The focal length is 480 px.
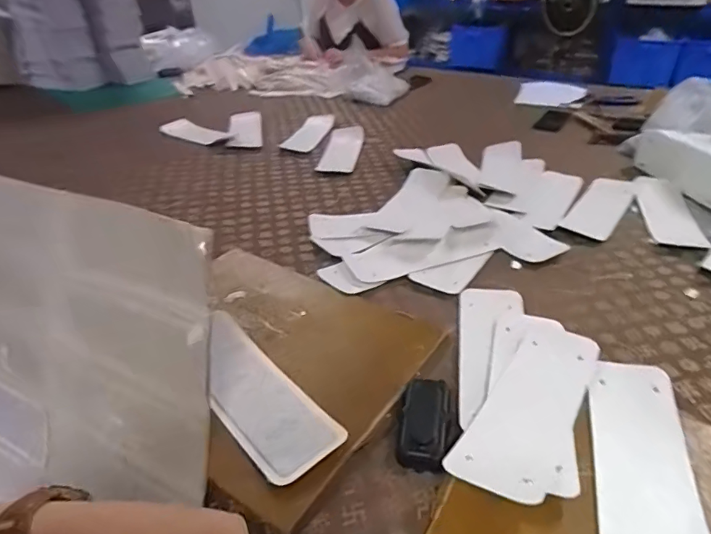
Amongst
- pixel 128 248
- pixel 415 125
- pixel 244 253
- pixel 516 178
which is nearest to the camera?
pixel 128 248

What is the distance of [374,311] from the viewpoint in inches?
26.38

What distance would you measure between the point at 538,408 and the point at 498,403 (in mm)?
41

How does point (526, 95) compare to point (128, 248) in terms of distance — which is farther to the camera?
point (526, 95)

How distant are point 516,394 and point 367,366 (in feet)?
0.571

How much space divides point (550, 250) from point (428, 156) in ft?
1.527

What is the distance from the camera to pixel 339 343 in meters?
0.608

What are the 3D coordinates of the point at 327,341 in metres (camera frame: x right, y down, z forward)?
(-0.035, 0.095, 0.613)

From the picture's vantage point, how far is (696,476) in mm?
432

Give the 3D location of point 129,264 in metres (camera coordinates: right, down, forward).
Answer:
(-0.221, -0.003, 0.479)

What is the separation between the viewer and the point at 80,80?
1777 mm

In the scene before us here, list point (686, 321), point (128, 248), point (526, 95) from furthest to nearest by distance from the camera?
point (526, 95) > point (686, 321) > point (128, 248)

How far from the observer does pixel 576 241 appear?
2.663ft

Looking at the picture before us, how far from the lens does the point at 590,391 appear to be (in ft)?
1.687

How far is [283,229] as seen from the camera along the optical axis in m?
0.896

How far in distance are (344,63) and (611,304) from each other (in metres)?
1.458

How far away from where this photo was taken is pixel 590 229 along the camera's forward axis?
844mm

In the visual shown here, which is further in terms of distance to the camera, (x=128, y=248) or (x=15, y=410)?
(x=15, y=410)

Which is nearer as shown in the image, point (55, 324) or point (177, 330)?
point (177, 330)

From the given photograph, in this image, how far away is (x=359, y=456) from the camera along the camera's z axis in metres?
0.475

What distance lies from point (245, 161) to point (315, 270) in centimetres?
59.3

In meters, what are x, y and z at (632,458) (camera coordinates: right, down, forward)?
(0.269, 0.186, 0.447)

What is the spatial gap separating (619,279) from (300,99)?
132.0 centimetres
